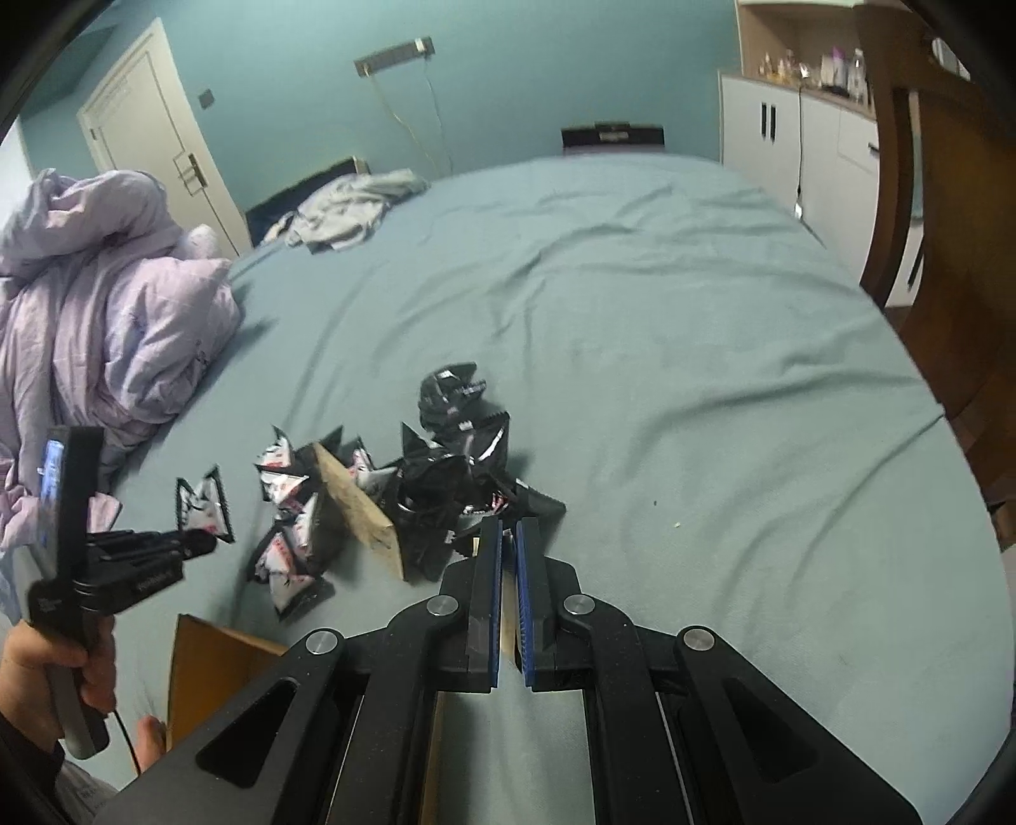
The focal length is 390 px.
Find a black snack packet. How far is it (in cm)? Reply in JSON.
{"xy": [449, 391], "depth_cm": 31.6}
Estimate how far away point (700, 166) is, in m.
0.622
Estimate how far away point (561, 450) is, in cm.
29.3
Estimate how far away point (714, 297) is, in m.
0.361
